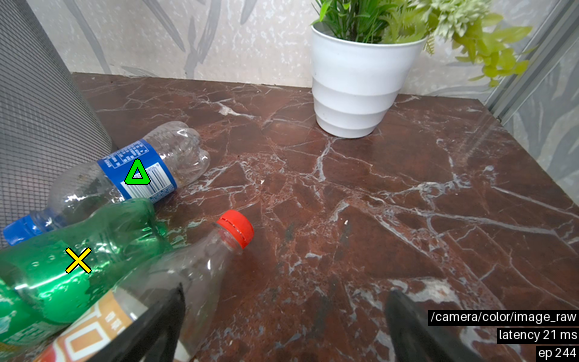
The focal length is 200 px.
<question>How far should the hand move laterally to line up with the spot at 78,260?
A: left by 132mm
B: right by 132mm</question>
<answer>A</answer>
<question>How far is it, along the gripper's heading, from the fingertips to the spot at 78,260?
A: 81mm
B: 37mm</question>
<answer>B</answer>
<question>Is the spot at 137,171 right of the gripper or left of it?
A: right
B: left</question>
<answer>B</answer>
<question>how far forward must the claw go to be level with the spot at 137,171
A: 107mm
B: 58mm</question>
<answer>A</answer>
